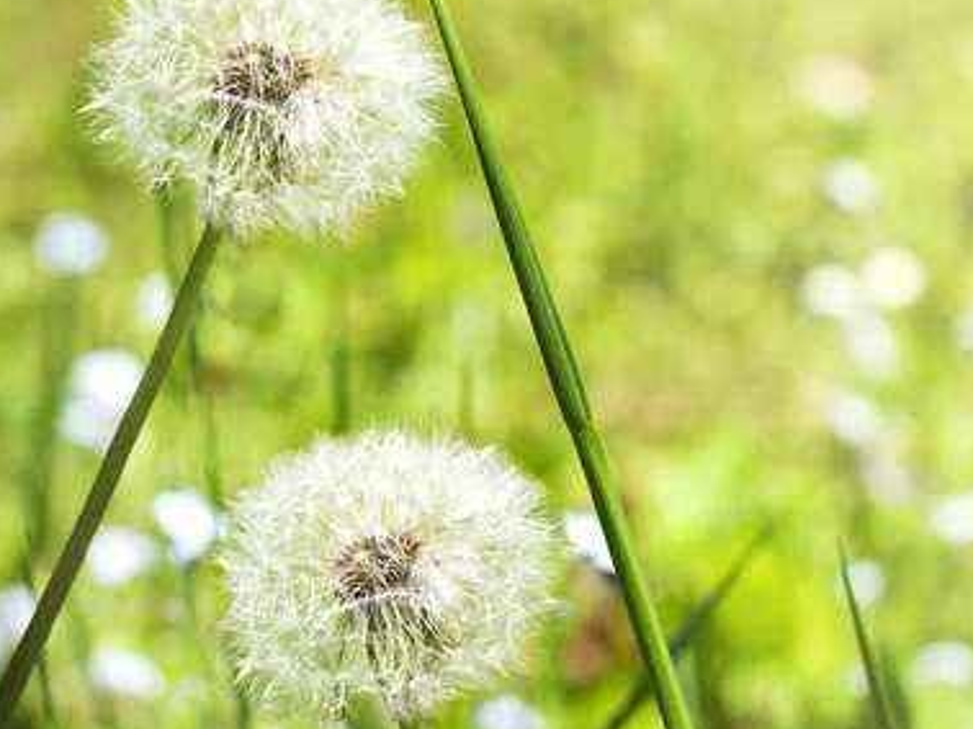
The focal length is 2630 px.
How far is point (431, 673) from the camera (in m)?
0.323
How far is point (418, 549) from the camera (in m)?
0.325
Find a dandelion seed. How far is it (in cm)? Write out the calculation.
Location: (266, 83)
Edges: (104, 45), (436, 130)
Size in pixels = √((436 − 104)² + (130 − 45)²) = 343 px
Actual size ≈ 4.3 cm
Depth = focal length × actual size ÷ size in pixels = 2630 × 4.3 ÷ 343 = 33.0 cm
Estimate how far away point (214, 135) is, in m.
0.321
